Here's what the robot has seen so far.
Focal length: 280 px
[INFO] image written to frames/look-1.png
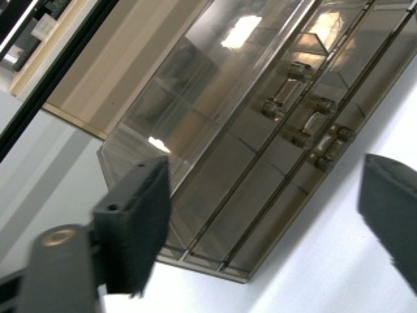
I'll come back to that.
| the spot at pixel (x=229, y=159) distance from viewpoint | 6.3 inches. |
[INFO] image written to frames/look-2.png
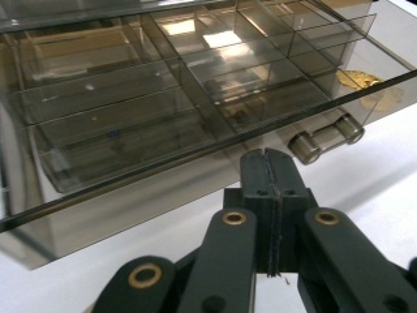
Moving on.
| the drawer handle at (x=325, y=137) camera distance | 5.0 inches. |
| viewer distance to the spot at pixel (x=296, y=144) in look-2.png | 4.7 inches. |
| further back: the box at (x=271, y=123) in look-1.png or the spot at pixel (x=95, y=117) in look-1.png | The spot at pixel (x=95, y=117) in look-1.png. |
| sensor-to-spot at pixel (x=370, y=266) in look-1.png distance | 6.3 inches. |
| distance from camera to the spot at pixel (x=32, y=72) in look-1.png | 46.4 inches. |
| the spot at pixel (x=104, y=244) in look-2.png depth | 6.7 inches. |
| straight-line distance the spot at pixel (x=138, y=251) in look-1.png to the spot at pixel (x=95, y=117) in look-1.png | 51.8 inches. |
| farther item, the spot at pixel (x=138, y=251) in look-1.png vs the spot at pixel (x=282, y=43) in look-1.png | The spot at pixel (x=282, y=43) in look-1.png. |
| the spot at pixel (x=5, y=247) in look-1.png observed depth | 50.9 inches. |
